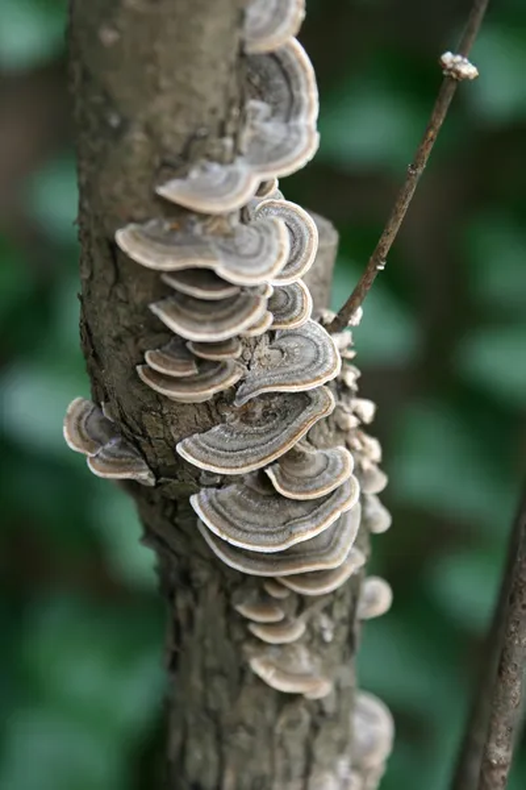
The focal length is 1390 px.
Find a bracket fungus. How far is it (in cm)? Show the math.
Pixel: (211, 249)
Opposite edges: (117, 242), (288, 253)
Size in the image = √((288 − 117)² + (253 − 242)²) = 171 px
True size ≈ 4.0 cm
Depth = focal length × true size ÷ size in the image = 1390 × 4.0 ÷ 171 = 32.5 cm
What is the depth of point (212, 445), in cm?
36.7
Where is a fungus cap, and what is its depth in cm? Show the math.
Pixel: (268, 514)
Opposite edges: (197, 514), (355, 503)
Size in the image = √((355 − 197)² + (514 − 503)²) = 158 px
True size ≈ 4.3 cm
Depth = focal length × true size ÷ size in the image = 1390 × 4.3 ÷ 158 = 37.8 cm
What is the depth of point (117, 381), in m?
0.365
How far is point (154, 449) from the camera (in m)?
0.375
